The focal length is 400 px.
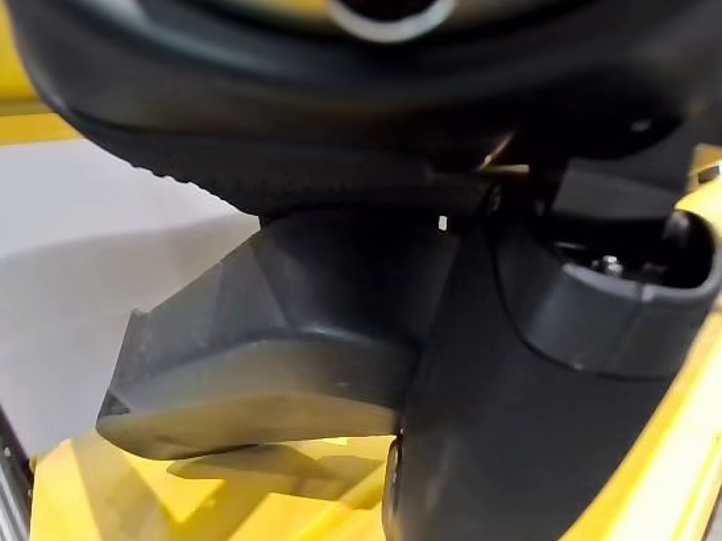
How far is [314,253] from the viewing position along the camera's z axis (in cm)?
9.9

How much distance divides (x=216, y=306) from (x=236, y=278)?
0.035 feet

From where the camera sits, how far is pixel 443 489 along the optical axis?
0.268ft

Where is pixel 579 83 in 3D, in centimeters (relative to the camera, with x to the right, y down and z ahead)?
(2.8, -2.4, 5.1)

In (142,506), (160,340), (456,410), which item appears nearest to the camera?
(456,410)

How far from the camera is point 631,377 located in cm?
6.1

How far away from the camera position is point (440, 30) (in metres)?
0.053

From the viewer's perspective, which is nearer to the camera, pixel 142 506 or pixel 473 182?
pixel 473 182

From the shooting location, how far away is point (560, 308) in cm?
5.8

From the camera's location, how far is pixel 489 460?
0.239 ft

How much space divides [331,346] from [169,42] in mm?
63

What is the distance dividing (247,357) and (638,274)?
0.088m

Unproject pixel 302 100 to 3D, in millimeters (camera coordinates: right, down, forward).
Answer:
(-8, -23, 56)

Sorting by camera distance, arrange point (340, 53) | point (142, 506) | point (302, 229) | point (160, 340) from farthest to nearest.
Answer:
point (142, 506) → point (160, 340) → point (302, 229) → point (340, 53)

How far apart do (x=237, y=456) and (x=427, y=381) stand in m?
0.163

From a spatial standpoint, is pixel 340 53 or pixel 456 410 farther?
pixel 456 410

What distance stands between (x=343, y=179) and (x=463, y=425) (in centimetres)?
5.1

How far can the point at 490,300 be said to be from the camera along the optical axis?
0.067 meters

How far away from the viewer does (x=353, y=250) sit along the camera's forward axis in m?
0.097

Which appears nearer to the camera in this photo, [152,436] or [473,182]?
[473,182]

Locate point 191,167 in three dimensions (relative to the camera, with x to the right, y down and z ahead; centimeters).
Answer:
(-2.9, -1.7, 7.1)

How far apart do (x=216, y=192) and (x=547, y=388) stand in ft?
0.243

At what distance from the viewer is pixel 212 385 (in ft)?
0.372
